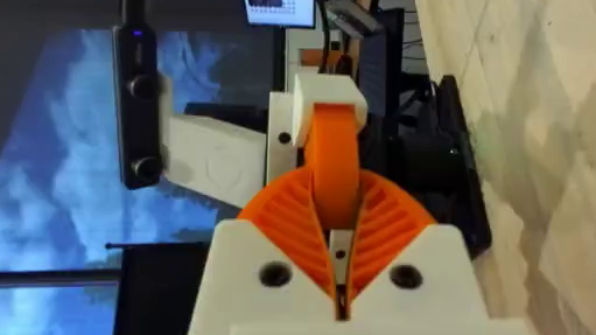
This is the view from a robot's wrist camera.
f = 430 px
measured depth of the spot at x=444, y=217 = 43 cm.
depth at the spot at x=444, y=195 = 42 cm.
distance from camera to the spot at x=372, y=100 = 81 cm.
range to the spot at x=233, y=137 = 30 cm.
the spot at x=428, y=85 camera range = 52 cm.
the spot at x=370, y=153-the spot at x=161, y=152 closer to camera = The spot at x=161, y=152.
